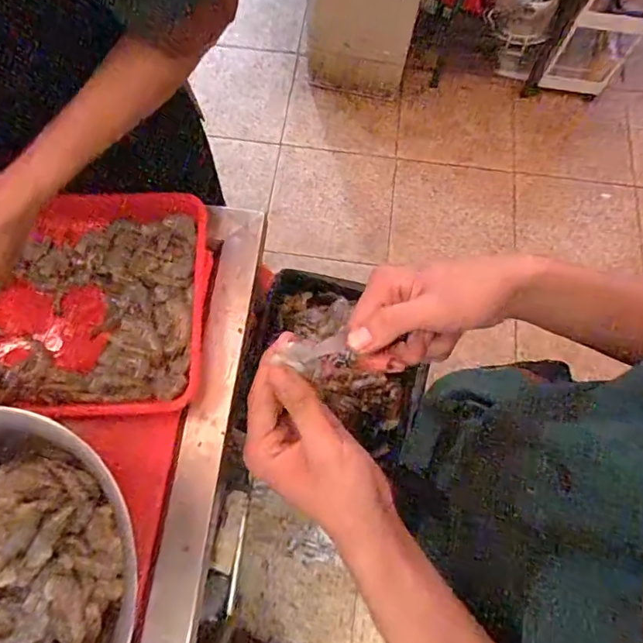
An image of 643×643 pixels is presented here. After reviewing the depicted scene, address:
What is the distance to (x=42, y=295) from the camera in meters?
0.617

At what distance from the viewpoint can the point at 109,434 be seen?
558 millimetres

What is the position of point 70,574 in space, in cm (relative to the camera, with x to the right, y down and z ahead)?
(-25.3, 25.0, 52.0)

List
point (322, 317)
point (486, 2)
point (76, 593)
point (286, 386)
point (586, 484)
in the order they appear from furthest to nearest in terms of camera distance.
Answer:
point (486, 2) > point (322, 317) > point (76, 593) > point (586, 484) > point (286, 386)

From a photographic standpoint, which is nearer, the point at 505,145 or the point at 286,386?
the point at 286,386

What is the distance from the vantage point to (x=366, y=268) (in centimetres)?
156.1

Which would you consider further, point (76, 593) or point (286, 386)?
point (76, 593)

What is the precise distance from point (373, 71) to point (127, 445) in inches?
61.47

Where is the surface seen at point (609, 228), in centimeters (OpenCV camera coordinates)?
(95.2, -31.9, 162.6)

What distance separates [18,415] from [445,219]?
1.413 metres

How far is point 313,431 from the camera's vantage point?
0.977 feet

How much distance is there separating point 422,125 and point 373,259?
582mm

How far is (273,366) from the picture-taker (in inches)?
11.30

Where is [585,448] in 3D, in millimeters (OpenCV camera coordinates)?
(211, 98, 412)

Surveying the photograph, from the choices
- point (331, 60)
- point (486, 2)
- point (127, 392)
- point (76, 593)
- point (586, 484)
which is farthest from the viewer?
point (331, 60)

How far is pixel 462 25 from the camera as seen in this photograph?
1522 millimetres

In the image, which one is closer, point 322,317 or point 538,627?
point 538,627

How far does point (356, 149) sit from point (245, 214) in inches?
44.26

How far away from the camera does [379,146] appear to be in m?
1.666

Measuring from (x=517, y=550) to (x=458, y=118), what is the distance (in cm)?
164.9

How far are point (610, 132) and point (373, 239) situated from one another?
953 millimetres

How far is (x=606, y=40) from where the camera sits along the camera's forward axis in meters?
1.527

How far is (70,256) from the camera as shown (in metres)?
0.626
